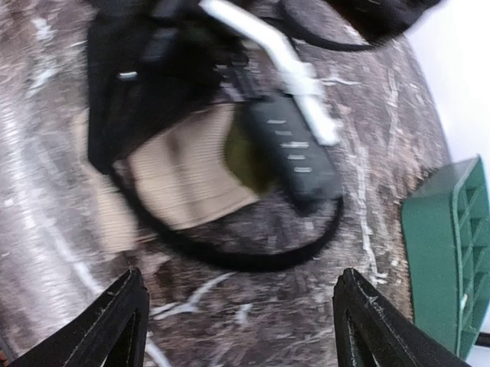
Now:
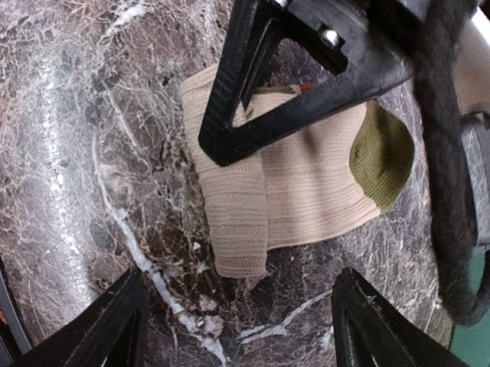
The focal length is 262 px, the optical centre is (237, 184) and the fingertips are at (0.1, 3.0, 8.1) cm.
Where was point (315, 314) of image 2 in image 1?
[221, 293]
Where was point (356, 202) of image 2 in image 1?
[226, 193]
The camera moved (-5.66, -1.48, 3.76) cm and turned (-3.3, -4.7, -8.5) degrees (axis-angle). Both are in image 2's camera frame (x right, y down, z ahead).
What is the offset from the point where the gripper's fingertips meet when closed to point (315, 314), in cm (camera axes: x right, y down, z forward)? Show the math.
Match in image 1: (221, 293)
Lens distortion: too large to triangulate
Depth by eye ~ 14.8 cm
Right of the camera ~ 4.9 cm
Down from the camera ~ 8.3 cm
Offset = (right, down, depth) - fingertips = (4.9, 8.3, 14.8) - (0.1, 3.0, 8.1) = (4.8, 5.3, 6.7) cm
Is that point where the fingertips would close? no
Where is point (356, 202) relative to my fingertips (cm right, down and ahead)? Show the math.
Match in image 1: (226, 193)
Lens distortion: small
With the camera's turn undone = (226, 193) rotated by (3.3, 4.7, 8.5) degrees = (247, 178)
Parallax in x = 247 - 356 = -109 px
Pixels from centre = 247 - 237 = 10 px
Depth = (focal length * move right - pixels from centre * move ahead) / parallax = (262 * (-5.66) - 10 * 3.76) / (-109) = (-1482.92 - 37.6) / (-109) = -1520.52 / (-109) = 13.9 cm
Right of the camera ~ 6.8 cm
Down from the camera ~ 1.1 cm
Offset = (right, down, depth) - fingertips = (6.8, 1.1, 13.9) - (0.1, 3.0, 8.1) = (6.7, -1.9, 5.8) cm
Is that point where the fingertips would close? no
